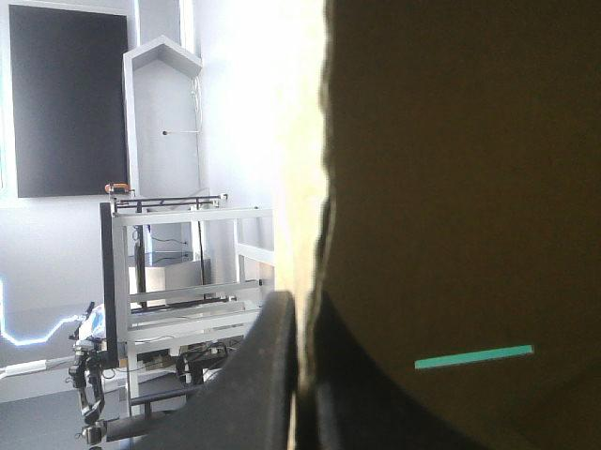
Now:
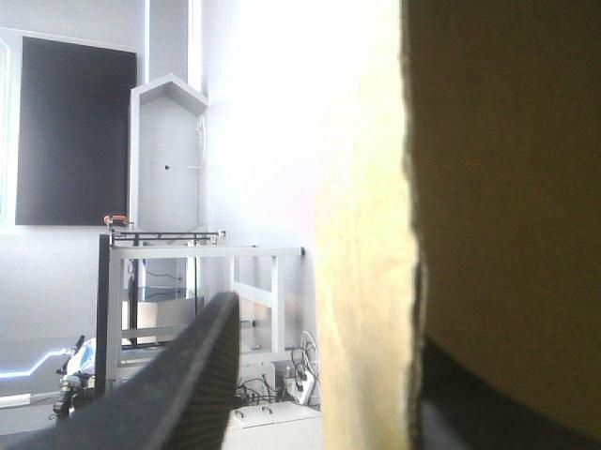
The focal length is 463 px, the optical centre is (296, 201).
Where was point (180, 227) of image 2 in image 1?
[182, 192]
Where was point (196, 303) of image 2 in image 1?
[203, 265]
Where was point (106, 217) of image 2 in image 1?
[107, 186]
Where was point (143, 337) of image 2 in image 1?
[152, 301]
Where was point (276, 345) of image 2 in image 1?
hidden
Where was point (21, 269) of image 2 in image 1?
[27, 240]
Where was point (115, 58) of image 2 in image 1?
[105, 22]
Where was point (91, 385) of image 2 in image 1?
[104, 349]
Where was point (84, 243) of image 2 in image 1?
[88, 212]
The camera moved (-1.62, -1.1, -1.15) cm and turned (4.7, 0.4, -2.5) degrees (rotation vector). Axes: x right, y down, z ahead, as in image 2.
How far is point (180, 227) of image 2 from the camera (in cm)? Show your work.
Match in image 1: (182, 192)
Lens distortion: small
Corrected for the turn = (182, 192) rotated by (-4.7, -0.4, 2.5) degrees = (178, 225)
Disparity in x = 178 − 180 = -2 px, too small to triangulate
Depth by eye ≈ 464.9 cm
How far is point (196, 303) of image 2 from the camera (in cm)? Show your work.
Match in image 1: (203, 265)
Lens distortion: small
Corrected for the turn = (203, 265) rotated by (-4.7, -0.4, 2.5) degrees = (195, 300)
Disparity in y = 300 − 303 = -3 px, too small to triangulate
Depth by eye ≈ 430.5 cm
